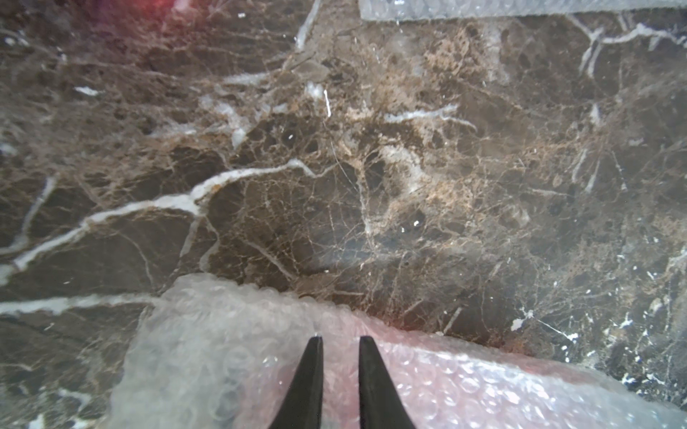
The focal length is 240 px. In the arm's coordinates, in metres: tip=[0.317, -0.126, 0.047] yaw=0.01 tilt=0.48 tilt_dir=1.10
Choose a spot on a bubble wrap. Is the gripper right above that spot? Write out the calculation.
Bubble wrap: pixel (370, 14)
Going straight down, the gripper lands at: (324, 308)
Gap right in the image ≈ 0.025 m
Gap up in the image ≈ 0.146 m
Image right, in the arm's axes = (cos(yaw), sin(yaw)) = (cos(0.01), sin(0.01)) = (1.000, 0.010)
Image up, in the arm's axes = (-sin(yaw), cos(yaw)) = (-0.010, 1.000)
Move = gap right * image right + gap up * image up = 0.025 * (1.000, 0.010) + 0.146 * (-0.010, 1.000) = (0.024, 0.146) m
Goal = tip + move = (0.317, -0.126) + (0.024, 0.146) = (0.341, 0.020) m
Distance to move = sqrt(0.024^2 + 0.146^2) = 0.148 m
Lined up (within 0.02 m)? 0.148 >= 0.02, so no
